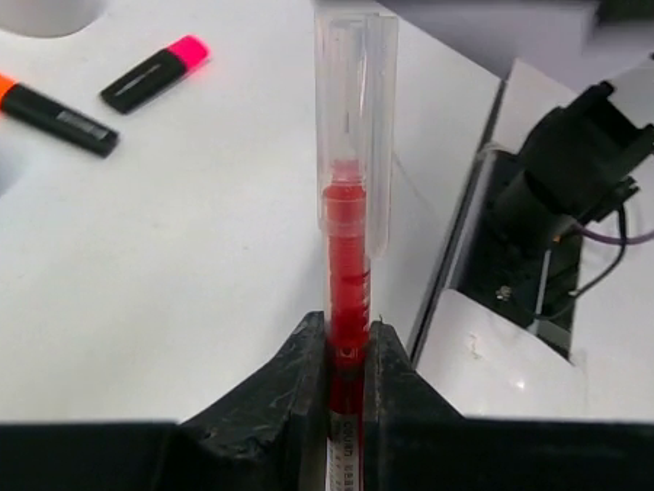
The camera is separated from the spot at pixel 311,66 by 564 mm.
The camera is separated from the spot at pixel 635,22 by 83 mm.
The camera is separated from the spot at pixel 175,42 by 517 mm.
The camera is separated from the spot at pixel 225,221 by 425 mm.
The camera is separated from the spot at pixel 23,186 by 388 mm.
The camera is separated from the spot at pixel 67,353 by 336 mm.
